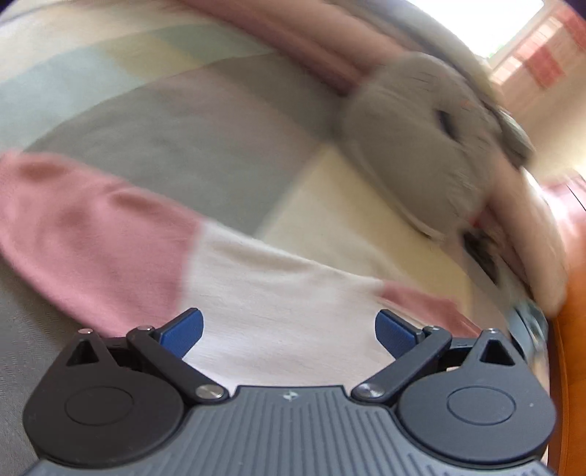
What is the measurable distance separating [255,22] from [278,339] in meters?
0.650

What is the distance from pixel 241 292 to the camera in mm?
180

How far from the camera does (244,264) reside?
7.57 inches

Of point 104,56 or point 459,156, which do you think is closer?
point 104,56

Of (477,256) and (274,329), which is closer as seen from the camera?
(274,329)

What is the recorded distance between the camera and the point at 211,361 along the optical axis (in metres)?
0.143

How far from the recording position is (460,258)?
442 millimetres

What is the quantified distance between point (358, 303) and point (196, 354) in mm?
148

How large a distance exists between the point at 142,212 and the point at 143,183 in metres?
0.033

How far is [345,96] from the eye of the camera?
53.4 centimetres

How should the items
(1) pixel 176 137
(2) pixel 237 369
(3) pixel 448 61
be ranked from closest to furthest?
(2) pixel 237 369, (1) pixel 176 137, (3) pixel 448 61

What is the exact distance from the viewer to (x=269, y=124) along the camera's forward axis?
0.319m

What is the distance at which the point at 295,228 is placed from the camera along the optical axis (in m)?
0.246

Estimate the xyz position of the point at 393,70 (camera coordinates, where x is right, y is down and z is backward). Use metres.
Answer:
(0.170, -0.290, -0.360)

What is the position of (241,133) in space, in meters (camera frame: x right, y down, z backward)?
(-0.054, -0.125, -0.280)

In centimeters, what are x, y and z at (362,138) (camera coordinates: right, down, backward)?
(10.3, -15.3, -35.8)

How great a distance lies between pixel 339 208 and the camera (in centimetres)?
29.9

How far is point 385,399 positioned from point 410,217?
1.202 feet

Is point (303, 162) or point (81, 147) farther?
point (303, 162)

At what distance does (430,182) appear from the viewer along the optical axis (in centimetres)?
35.9

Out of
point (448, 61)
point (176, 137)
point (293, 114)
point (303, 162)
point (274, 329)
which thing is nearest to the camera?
point (274, 329)

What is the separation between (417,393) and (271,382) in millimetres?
123

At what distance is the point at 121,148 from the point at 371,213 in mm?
289
